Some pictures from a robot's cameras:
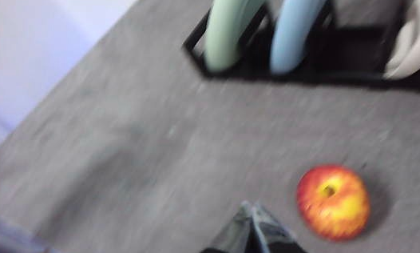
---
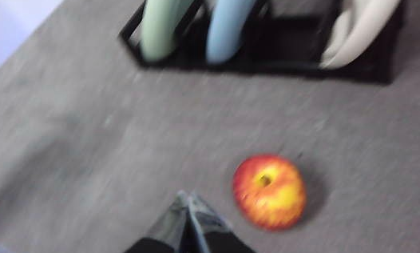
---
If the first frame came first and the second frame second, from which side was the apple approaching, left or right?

right

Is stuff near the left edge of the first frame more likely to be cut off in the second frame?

yes

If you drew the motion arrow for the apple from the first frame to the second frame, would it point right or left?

left

